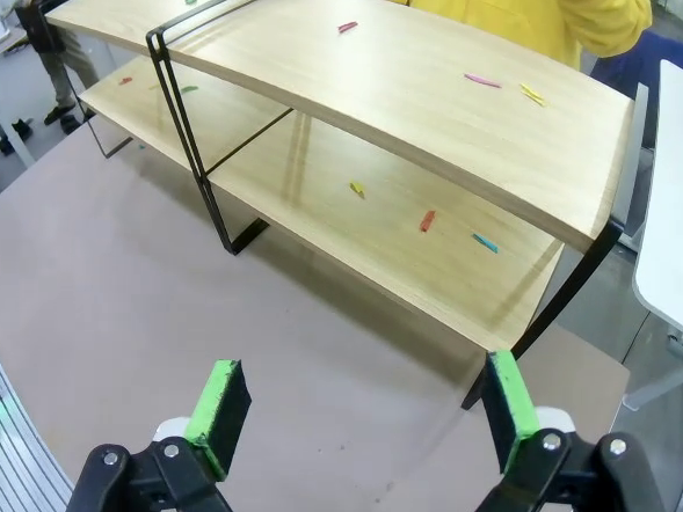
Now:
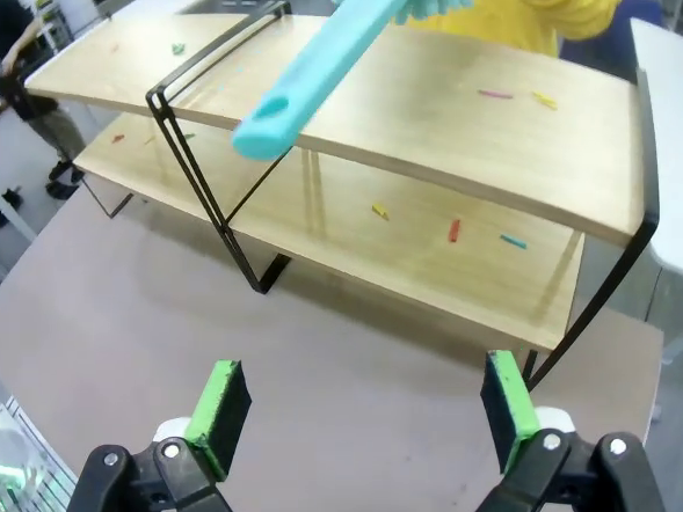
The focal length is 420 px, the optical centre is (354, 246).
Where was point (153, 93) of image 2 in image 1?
[153, 33]
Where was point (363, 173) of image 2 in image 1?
[350, 150]
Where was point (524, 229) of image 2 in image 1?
[499, 233]
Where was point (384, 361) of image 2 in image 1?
[338, 343]
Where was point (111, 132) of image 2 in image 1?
[121, 74]
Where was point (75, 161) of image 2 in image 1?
[81, 96]
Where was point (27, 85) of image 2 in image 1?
[47, 14]
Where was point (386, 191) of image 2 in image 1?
[369, 170]
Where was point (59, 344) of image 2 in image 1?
[31, 271]
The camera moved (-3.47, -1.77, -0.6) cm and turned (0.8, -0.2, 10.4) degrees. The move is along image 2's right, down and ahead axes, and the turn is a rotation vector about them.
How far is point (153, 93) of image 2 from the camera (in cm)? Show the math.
Same point in image 1: (153, 33)
Lens distortion: too large to triangulate
Depth: about 33.8 cm
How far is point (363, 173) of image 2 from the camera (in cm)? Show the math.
Same point in image 1: (350, 150)
Lens distortion: small
With the camera's turn undone = (350, 150) rotated by (-0.8, 0.2, -10.4) degrees = (335, 158)
Shift in x = 335 - 363 = -28 px
Pixels from centre = 335 - 354 = -19 px
Depth = (focal length * move right - pixels from centre * move ahead) / shift = (420 * (-3.47) - (-19) * (-0.6)) / (-28) = (-1457.4 - 11.4) / (-28) = -1468.8 / (-28) = 52.5 cm
